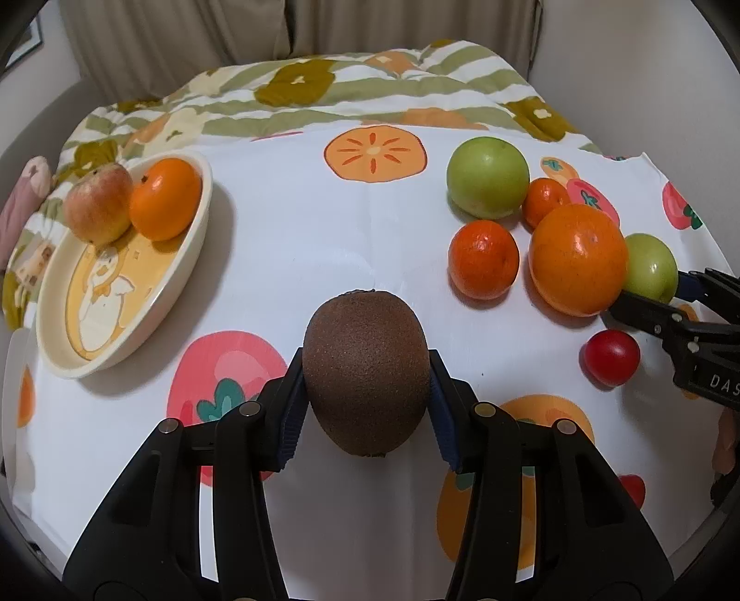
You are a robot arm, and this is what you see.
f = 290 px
1. Is it the case that the white fruit-printed cloth located at (323,241) is closer to the camera than the brown fuzzy oval kiwi located at (366,372)? (yes/no)
No
2. Is it the case that the smooth orange persimmon-like fruit located at (164,205) is closer to the camera than the spot at pixel (422,393)? (yes/no)
No
3. Is it the case that the spot at pixel (406,452) is closer to the camera than the spot at pixel (442,341)? (yes/no)
Yes
4. Is it the case that the spot at pixel (518,103) is closer to the camera than the spot at pixel (573,426)? (yes/no)
No
5. Is it the case that the spot at pixel (552,239) is closer to the camera than the spot at pixel (315,200)? (yes/no)
Yes
6. How far would I have to move to get from the white fruit-printed cloth located at (323,241) to the brown fuzzy oval kiwi located at (366,372) in a straight line, in centimetres?
9.9 cm
